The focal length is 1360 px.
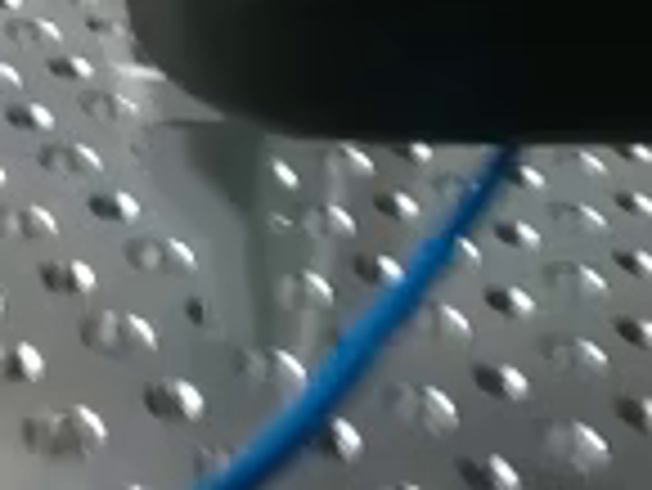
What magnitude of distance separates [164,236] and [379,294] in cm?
3.2

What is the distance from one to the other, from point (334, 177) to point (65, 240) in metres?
0.05

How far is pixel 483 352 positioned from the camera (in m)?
0.19

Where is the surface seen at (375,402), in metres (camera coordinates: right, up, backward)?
(0.006, -0.020, -0.174)

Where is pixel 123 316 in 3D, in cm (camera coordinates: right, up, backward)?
(-2.6, -0.9, -18.0)

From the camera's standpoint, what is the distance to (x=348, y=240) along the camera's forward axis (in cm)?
20.6

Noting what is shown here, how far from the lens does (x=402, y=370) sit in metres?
0.18

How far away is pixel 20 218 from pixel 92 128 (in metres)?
0.03

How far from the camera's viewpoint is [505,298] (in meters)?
0.20

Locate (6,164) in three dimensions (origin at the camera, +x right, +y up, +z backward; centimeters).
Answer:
(-4.7, 1.2, -20.7)

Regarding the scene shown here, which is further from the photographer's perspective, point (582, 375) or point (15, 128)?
point (15, 128)

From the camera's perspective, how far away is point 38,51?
23.9 cm

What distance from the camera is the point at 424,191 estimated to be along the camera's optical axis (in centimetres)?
22.2

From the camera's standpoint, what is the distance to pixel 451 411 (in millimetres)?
175

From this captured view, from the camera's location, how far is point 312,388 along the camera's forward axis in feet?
0.57

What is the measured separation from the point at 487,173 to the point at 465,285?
3.4cm

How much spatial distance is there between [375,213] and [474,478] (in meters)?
0.06

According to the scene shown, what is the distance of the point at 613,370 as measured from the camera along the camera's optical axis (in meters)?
0.19

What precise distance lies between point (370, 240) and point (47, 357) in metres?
0.06
